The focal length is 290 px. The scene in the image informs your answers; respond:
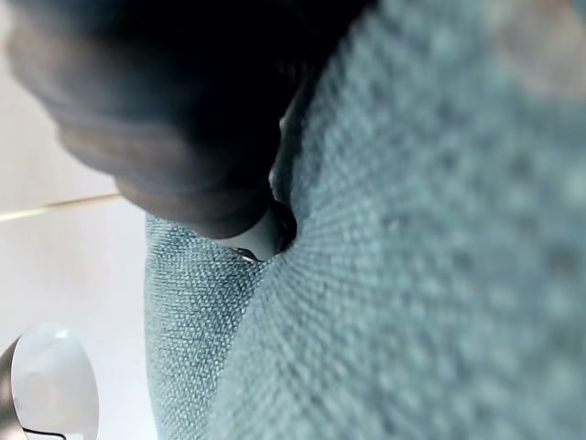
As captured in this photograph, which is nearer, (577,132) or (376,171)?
(577,132)

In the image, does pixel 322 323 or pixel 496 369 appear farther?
pixel 322 323

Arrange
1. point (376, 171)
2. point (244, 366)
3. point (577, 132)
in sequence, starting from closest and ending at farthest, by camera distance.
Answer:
point (577, 132), point (376, 171), point (244, 366)

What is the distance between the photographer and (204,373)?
10.9cm

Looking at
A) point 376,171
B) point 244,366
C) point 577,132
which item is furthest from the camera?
point 244,366

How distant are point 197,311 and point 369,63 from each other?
9.9cm

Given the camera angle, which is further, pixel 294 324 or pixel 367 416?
pixel 294 324

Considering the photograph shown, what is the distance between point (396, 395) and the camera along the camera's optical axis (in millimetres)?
44

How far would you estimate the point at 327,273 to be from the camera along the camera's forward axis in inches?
2.65

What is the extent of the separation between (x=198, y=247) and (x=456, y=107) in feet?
0.329

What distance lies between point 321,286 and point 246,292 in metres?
0.044

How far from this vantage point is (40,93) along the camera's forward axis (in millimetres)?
49

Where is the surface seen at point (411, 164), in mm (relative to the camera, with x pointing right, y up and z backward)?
(22, 12, -49)

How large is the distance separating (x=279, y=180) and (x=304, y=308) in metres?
0.044

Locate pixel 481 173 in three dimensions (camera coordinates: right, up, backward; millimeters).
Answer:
(27, 8, -39)

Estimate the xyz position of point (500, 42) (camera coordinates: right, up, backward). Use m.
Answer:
(0.027, 0.024, -0.035)

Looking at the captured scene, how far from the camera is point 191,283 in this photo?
11.7 cm

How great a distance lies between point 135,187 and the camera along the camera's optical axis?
0.220ft

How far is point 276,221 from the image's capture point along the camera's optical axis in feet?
0.282

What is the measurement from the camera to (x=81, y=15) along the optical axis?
3.7 cm

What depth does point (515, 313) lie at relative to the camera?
0.035 m

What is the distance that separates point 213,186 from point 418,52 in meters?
0.045
